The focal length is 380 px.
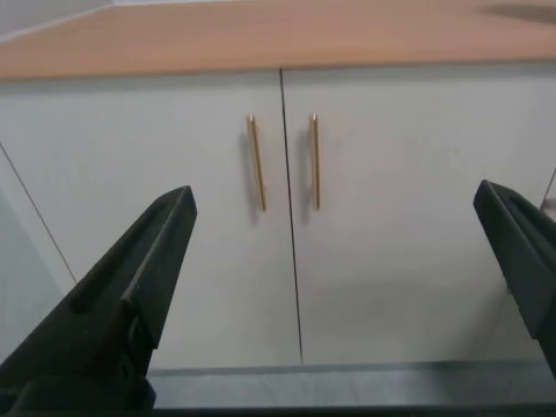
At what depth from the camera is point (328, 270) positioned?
26.68 inches

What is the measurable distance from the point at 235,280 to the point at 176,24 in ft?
1.532

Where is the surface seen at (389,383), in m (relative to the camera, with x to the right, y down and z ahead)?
(0.275, 0.431, 0.895)

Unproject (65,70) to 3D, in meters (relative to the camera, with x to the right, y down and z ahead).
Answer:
(-0.261, -0.171, 0.487)

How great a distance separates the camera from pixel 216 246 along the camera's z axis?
655 mm

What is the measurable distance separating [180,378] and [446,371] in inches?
26.43

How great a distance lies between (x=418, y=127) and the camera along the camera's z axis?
508mm

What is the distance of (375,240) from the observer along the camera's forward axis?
0.632 m

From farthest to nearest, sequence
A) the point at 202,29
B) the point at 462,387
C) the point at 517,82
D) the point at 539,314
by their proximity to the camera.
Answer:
the point at 462,387
the point at 202,29
the point at 517,82
the point at 539,314

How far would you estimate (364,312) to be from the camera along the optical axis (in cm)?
74.4

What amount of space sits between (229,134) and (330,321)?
444mm

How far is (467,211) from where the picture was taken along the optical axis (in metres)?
0.586

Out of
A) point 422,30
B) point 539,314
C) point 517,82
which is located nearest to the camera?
point 539,314

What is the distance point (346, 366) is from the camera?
36.36 inches

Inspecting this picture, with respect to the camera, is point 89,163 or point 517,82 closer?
point 517,82

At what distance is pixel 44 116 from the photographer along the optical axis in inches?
21.01

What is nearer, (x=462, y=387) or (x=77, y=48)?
(x=77, y=48)

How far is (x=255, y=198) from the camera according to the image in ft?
1.949

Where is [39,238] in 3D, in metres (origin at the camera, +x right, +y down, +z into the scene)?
(-0.398, 0.050, 0.665)

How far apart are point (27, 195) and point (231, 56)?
15.75 inches

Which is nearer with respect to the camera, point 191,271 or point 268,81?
point 268,81

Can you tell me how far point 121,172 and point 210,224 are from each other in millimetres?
153

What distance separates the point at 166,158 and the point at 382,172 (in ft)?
1.039
